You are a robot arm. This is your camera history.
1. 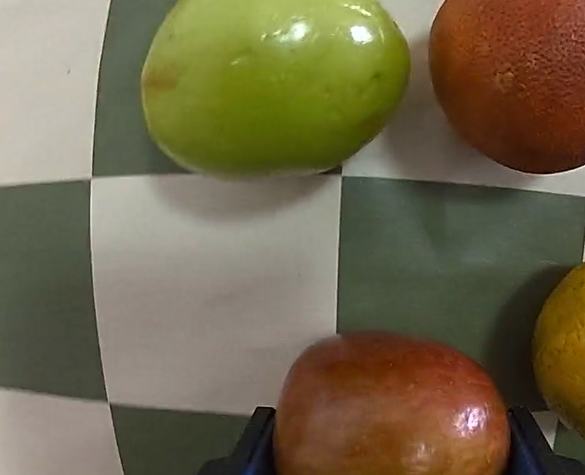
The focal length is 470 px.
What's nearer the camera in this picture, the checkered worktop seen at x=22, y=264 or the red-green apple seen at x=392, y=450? Going with the red-green apple.
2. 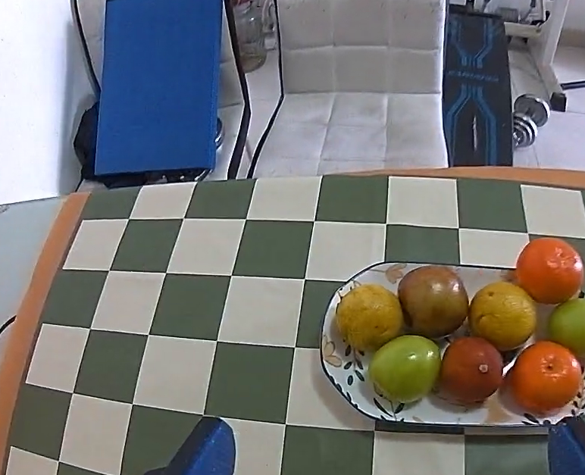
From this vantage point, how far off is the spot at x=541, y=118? The depth is 152.6 centimeters.
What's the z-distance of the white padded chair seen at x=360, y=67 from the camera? Depth: 108.7 centimeters.
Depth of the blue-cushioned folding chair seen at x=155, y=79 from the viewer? Approximately 98.5 centimeters.
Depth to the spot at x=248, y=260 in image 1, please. 12.1 centimeters.
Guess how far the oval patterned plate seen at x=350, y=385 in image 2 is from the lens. 38.5 centimeters, roughly.
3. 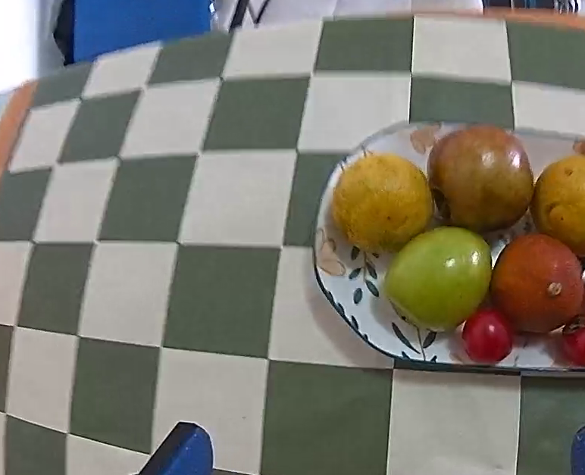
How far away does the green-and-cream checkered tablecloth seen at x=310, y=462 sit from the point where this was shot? The camera is 26.1 centimeters from the green-and-cream checkered tablecloth seen at x=310, y=462.
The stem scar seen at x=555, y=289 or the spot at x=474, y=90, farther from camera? I'd go with the spot at x=474, y=90.
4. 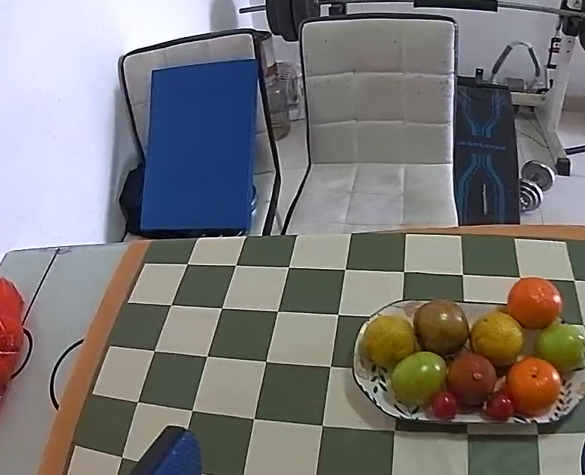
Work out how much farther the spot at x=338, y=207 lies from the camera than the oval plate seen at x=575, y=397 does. Something like 76.8 centimeters.
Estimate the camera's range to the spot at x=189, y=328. Around 61.3 centimeters.
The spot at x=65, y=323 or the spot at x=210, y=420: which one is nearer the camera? The spot at x=210, y=420 sits closer.
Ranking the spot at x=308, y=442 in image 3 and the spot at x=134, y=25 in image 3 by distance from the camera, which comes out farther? The spot at x=134, y=25 in image 3 is deeper.
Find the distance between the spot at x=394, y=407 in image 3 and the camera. Depth: 26.1 centimeters.
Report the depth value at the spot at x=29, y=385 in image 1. Depth: 13.3 centimeters.
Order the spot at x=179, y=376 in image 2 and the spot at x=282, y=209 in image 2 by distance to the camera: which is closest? The closer one is the spot at x=179, y=376 in image 2.
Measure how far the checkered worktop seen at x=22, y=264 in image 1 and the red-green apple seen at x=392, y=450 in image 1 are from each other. Straight line: 12.1 centimeters.
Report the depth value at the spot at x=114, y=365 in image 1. Around 12.8 centimeters.
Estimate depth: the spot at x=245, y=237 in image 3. Estimated at 32.6 centimeters.
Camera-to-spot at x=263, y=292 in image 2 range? Looks like 47.8 centimeters.
